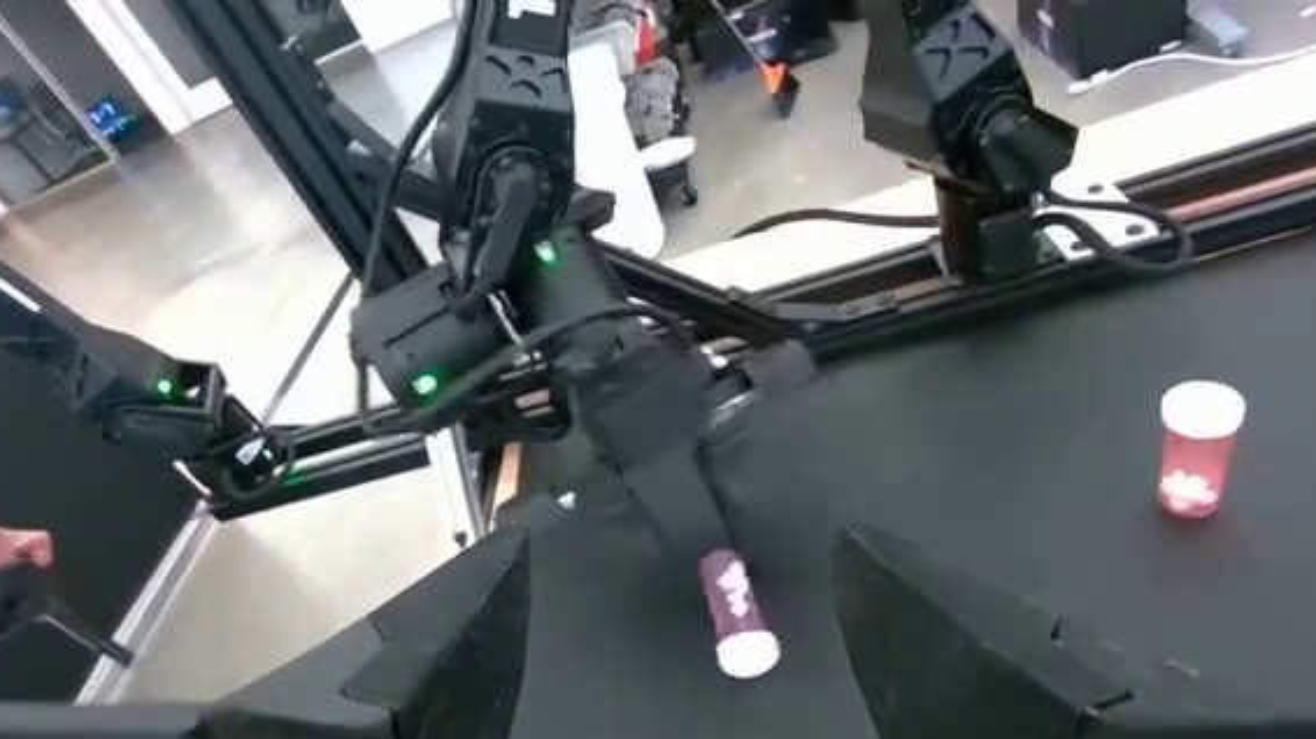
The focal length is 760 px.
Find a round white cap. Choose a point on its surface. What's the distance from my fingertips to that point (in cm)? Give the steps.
Where the fingertips would meet: pixel (681, 552), depth ~ 10.9 cm
Round white cap: pixel (747, 649), depth ~ 35.8 cm
Forward = object depth - fingertip depth = 35.8 - 10.9 = 24.9 cm
Right of the fingertips ~ 5.6 cm
Down from the fingertips ~ 8.9 cm
Total distance = sqrt(forward**2 + right**2 + down**2) = sqrt(24.9**2 + 5.6**2 + 8.9**2) = 27.0 cm
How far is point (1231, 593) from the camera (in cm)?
30.8
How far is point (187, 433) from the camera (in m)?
0.573
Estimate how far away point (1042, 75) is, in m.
2.298
